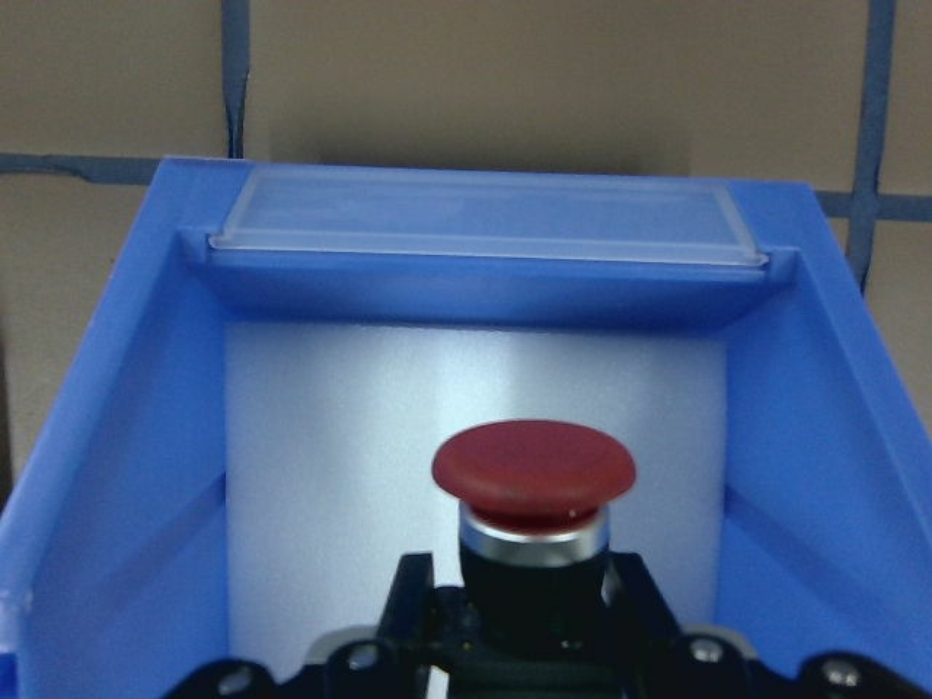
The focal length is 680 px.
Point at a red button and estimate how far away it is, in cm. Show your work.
Pixel: (529, 474)
Edge pixels: (434, 475), (634, 475)
Size in the image = 634 − 434 = 200 px
Real size ≈ 4.2 cm
Depth = focal length × real size / size in the image = 680 × 4.2 / 200 = 14.3 cm
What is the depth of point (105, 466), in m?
0.155
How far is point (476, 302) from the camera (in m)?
0.213
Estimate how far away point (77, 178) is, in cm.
25.3
